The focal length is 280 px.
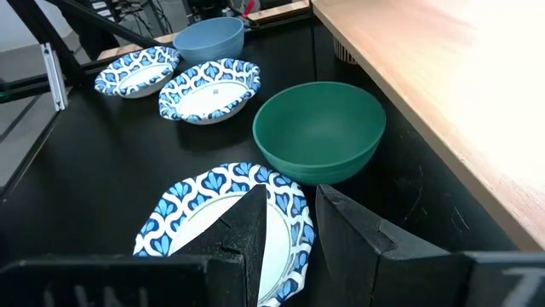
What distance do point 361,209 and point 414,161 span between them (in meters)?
0.303

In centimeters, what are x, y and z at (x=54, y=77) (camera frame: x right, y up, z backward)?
(-55.1, 19.8, -69.9)

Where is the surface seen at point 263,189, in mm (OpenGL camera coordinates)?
(-3, -12, -99)

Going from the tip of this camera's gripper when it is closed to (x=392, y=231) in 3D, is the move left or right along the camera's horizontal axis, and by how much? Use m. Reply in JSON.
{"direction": "right", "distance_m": 0.020}

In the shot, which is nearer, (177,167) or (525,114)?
(525,114)

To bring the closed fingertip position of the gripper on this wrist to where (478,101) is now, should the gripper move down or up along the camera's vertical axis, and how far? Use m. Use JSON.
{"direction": "up", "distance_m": 0.055}

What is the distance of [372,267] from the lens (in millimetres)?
62

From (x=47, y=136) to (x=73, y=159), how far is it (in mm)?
150

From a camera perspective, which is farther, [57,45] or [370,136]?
[57,45]

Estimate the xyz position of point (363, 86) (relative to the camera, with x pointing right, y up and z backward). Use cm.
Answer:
(16.2, 12.1, -49.1)

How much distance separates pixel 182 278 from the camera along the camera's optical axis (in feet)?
0.113

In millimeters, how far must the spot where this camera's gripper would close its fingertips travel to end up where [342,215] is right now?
32

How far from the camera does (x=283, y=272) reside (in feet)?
0.891

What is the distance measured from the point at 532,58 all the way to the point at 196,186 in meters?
0.331

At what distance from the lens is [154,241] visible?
11.62 inches

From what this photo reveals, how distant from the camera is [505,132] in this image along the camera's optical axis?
16.5cm

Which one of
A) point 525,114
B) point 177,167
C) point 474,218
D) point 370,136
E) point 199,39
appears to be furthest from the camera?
point 199,39

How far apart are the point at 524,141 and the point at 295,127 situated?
26.4 centimetres

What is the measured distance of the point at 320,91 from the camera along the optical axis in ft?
1.276

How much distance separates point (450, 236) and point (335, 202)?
0.830 feet

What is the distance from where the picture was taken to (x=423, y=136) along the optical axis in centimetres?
18.6

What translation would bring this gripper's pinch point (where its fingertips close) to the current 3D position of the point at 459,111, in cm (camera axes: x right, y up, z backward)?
(11.5, 4.8, -7.5)

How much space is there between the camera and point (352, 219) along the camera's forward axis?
7.5cm

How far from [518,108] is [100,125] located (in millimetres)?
643

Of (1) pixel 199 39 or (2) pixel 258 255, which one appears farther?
(1) pixel 199 39

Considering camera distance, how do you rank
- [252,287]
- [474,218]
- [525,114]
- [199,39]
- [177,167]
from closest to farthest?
[252,287]
[525,114]
[474,218]
[177,167]
[199,39]

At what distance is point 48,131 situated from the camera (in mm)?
593
